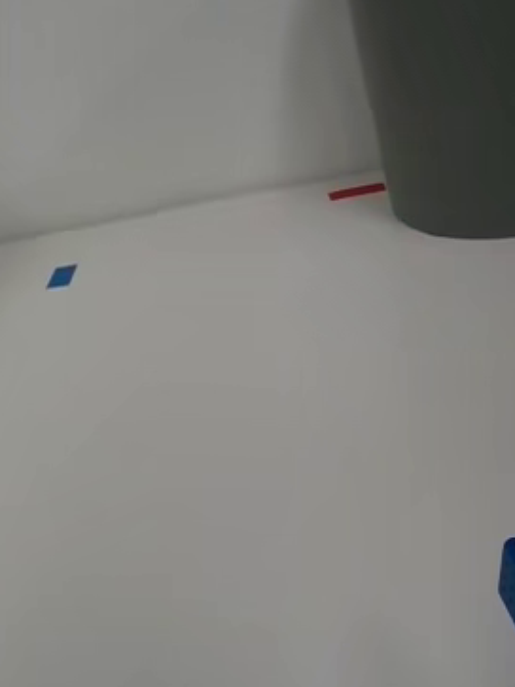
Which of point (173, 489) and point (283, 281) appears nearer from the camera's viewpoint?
point (173, 489)

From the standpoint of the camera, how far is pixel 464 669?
24.1 centimetres

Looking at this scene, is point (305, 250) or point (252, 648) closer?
point (252, 648)

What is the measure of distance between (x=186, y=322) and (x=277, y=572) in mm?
223

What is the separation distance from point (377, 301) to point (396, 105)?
0.436 feet

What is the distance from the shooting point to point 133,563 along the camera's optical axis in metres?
0.308

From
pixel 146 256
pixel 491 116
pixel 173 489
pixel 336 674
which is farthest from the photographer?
pixel 146 256

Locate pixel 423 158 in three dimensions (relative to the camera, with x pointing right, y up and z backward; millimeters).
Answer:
(108, 121, -490)

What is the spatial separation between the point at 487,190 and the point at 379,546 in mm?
274

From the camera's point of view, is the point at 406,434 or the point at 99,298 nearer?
the point at 406,434

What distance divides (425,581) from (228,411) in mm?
146

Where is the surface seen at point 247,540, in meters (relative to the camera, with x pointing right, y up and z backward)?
(-0.004, -0.082, -0.308)

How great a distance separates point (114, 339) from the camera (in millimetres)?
479

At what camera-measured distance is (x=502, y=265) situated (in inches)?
18.32

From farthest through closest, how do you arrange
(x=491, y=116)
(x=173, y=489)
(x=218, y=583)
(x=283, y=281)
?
(x=283, y=281)
(x=491, y=116)
(x=173, y=489)
(x=218, y=583)

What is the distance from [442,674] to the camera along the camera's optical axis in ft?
0.793

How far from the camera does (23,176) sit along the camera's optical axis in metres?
0.651

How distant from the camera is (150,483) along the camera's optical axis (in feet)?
1.149

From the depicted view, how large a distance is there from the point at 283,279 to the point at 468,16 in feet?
0.637

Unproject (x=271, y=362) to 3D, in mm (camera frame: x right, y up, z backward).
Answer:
(8, -11, -421)

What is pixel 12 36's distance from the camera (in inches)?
23.29

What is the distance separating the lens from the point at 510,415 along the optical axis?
1.128 feet

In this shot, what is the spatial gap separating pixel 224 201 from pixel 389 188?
168 millimetres
